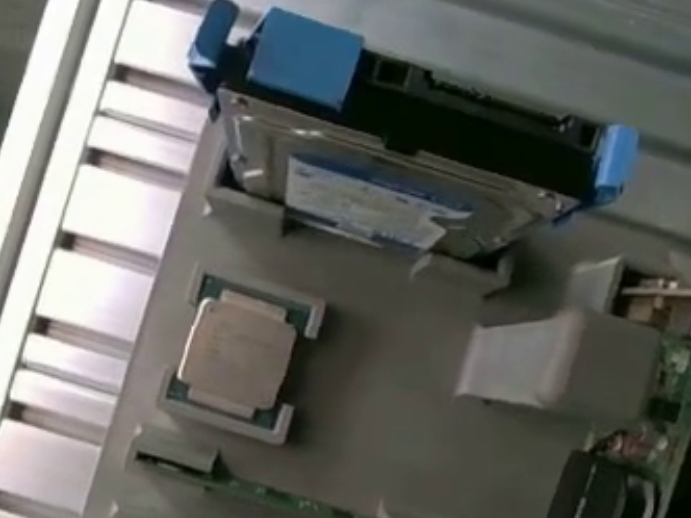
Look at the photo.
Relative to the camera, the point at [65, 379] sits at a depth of 0.358 metres.
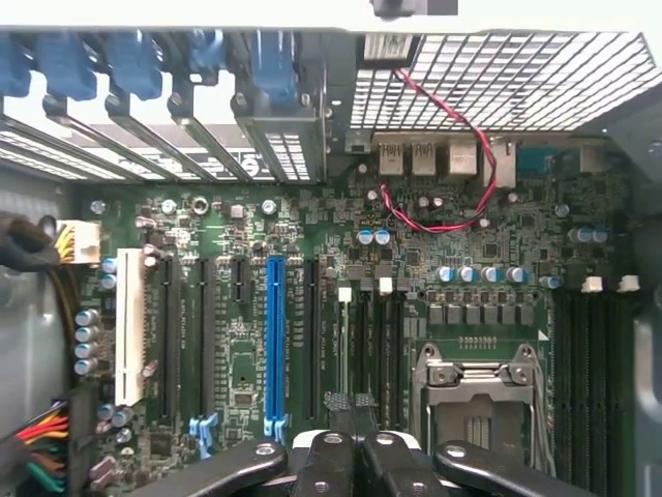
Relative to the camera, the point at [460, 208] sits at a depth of 0.239 metres.
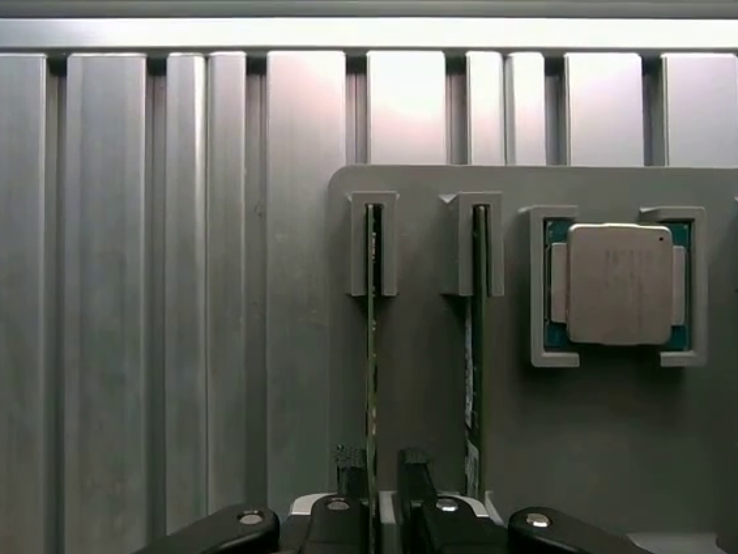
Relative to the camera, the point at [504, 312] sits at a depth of 0.196 metres.
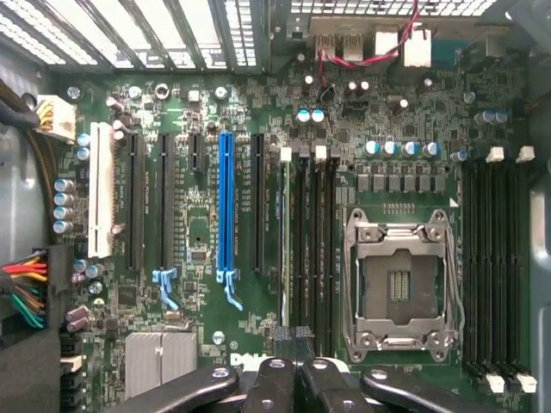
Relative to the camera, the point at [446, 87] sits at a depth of 0.235 metres.
